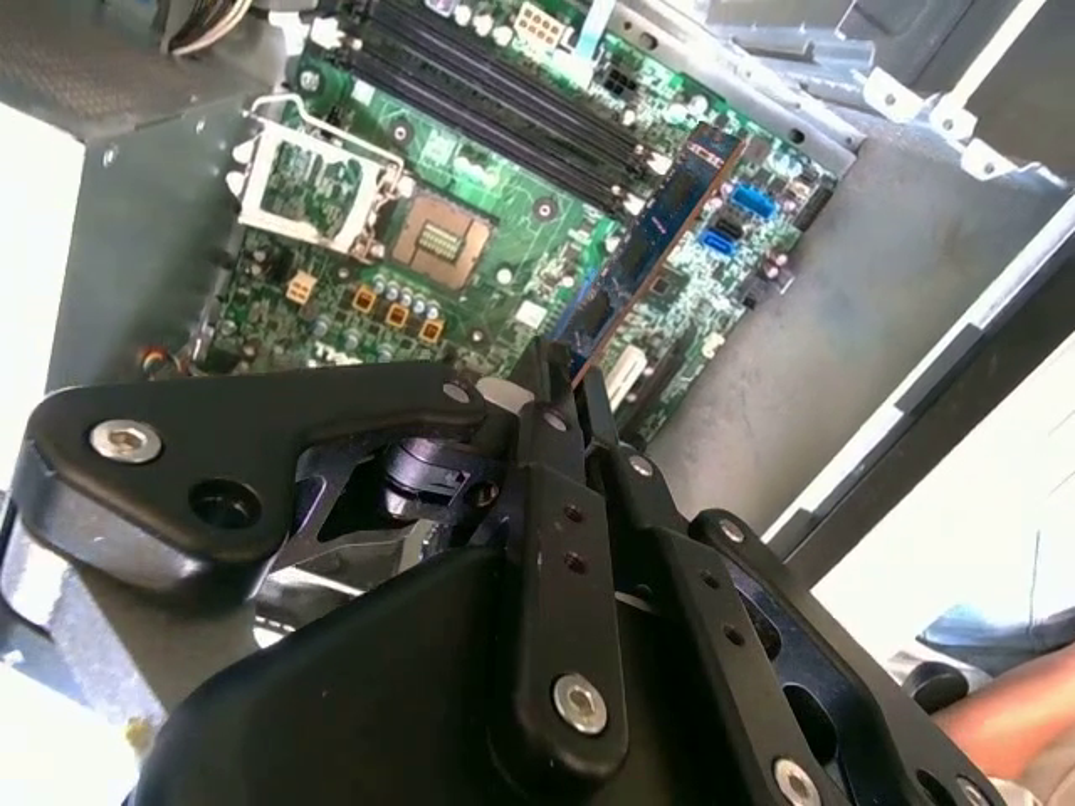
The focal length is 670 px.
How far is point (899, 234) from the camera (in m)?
0.271
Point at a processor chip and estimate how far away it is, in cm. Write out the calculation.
Position in the image: (442, 239)
Edges: (406, 223), (478, 259)
Size in pixels = √((478 − 406)² + (259 − 223)²) = 80 px
Physical size ≈ 3.9 cm
Depth = focal length × physical size ÷ size in pixels = 670 × 3.9 ÷ 80 = 32.7 cm
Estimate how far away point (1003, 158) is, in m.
0.176
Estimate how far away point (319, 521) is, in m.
0.094
